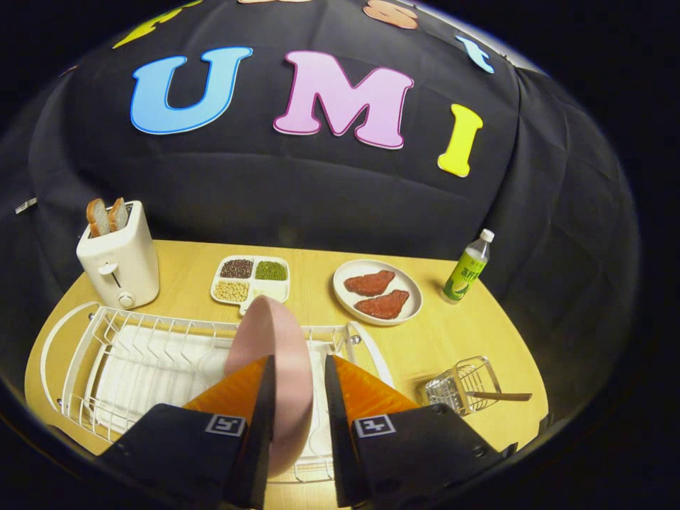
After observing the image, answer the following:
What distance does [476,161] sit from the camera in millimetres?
634

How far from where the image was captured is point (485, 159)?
64.0 cm

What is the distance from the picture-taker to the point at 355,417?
70 mm

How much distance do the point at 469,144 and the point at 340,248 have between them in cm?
59.2

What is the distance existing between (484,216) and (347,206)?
0.616m

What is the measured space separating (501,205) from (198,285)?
1.080 m

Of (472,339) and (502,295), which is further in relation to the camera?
(502,295)

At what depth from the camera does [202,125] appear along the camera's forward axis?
0.365 m

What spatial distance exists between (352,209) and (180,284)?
468mm

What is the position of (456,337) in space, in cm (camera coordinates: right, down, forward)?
(25.1, 19.1, 41.4)

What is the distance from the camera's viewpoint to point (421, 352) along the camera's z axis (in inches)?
14.49

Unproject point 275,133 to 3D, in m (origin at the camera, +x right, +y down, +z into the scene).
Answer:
(-0.131, -0.313, 0.434)

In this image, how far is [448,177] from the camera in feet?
2.103

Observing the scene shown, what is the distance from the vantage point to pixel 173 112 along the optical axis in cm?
31.4

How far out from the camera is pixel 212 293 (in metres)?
0.366

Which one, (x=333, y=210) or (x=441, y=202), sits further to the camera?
(x=441, y=202)

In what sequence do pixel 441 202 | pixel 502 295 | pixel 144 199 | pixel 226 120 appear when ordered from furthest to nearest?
pixel 502 295 > pixel 441 202 > pixel 144 199 > pixel 226 120

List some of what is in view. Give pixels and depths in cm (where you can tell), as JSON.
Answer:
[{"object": "pink plate", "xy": [273, 340]}, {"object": "white wire dish rack", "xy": [132, 354]}, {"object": "bottle", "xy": [467, 269], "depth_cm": 45.4}, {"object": "white toaster", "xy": [121, 262], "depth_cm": 23.7}, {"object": "wooden table", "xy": [450, 333], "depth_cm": 42.3}, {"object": "small wire basket", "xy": [457, 385]}]
